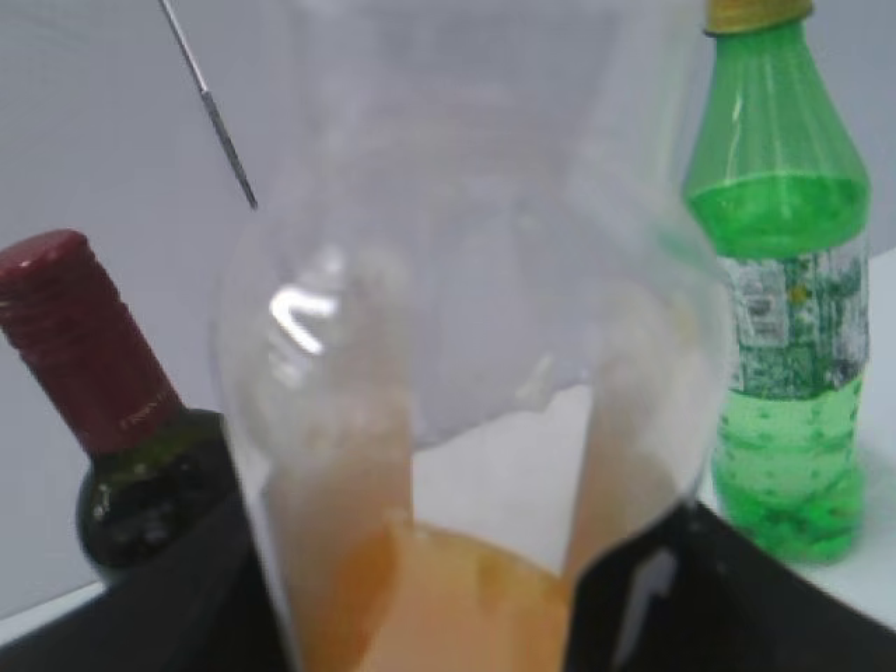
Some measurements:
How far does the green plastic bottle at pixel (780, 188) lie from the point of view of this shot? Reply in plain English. Depth: 22.5 centimeters.
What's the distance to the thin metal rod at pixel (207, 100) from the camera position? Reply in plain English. Approximately 32.0 centimeters.
